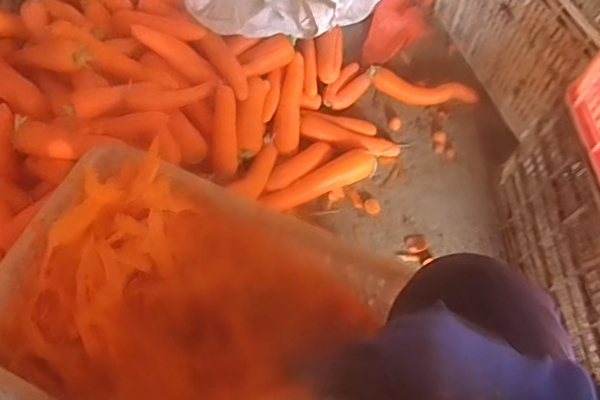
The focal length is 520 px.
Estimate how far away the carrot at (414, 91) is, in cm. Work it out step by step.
Endpoints: (371, 79), (478, 101)
Real size ≈ 23.8 cm
Apparent size = √((478 - 371)² + (101 - 79)²) = 109 px
Distance = focal length × real size / apparent size = 520 × 23.8 / 109 = 113.5 cm
